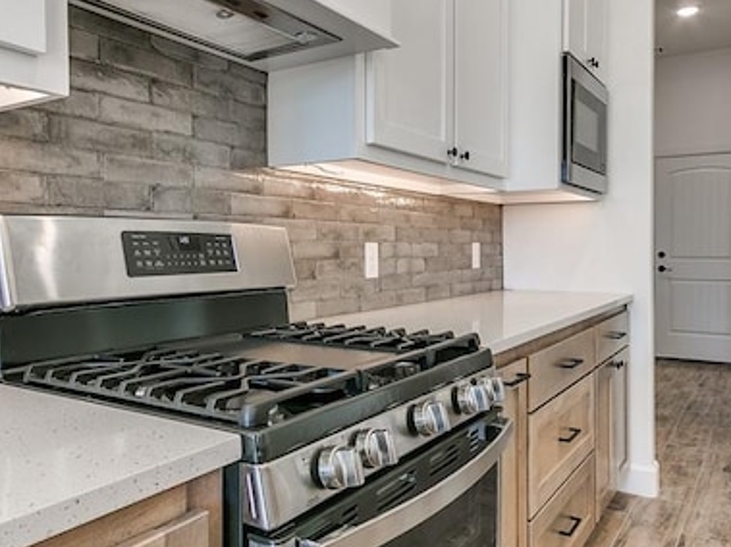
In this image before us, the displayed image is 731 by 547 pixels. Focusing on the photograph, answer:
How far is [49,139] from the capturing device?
4.35 feet

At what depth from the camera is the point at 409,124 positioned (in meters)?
1.86

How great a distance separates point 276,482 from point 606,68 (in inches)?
111

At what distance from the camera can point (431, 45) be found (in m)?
1.98

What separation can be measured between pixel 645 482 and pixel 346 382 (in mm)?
2428

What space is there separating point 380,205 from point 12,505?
180cm

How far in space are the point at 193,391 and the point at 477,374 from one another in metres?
0.60

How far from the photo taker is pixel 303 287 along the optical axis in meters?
1.95

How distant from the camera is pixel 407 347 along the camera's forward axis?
4.52ft

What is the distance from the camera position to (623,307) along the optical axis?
113 inches

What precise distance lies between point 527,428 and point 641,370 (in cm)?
151

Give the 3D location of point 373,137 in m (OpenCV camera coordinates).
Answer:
(0.02, -0.35, 1.70)

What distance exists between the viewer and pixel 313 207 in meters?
2.00

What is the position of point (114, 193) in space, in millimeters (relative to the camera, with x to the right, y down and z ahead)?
(-537, -172, 1446)

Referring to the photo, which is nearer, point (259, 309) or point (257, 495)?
point (257, 495)

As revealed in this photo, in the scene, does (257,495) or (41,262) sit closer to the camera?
(257,495)

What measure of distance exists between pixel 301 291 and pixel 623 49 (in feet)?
6.75

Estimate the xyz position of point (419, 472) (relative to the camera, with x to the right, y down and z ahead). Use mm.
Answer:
(90, 330, 1096)

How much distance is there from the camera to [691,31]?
5.43 m

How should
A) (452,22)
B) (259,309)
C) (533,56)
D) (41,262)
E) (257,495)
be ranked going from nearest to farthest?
1. (257,495)
2. (41,262)
3. (259,309)
4. (452,22)
5. (533,56)

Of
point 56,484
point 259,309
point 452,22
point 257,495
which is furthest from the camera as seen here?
point 452,22

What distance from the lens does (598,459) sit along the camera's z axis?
7.95 ft

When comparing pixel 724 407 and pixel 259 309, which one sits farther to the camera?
pixel 724 407
